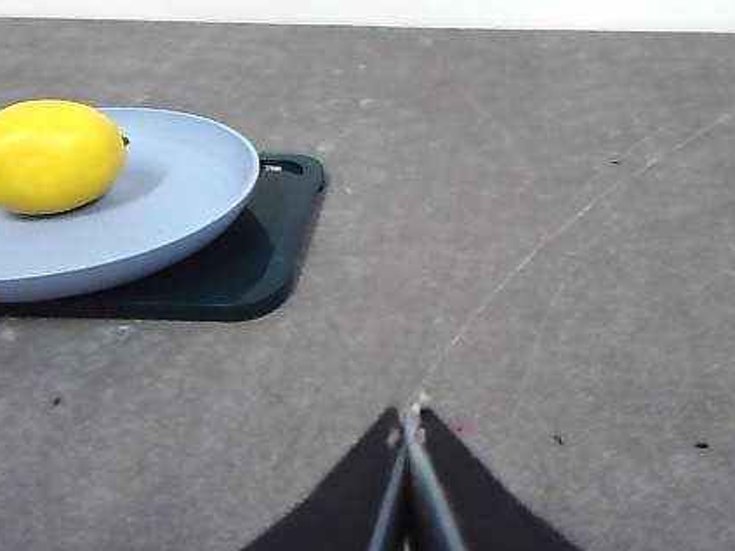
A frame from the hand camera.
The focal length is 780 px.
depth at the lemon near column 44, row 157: 15.3 inches.
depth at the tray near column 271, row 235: 16.0 inches.
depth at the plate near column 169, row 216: 16.5 inches.
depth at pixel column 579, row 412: 11.9 inches.
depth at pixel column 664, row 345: 13.1 inches.
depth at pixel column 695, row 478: 10.8 inches.
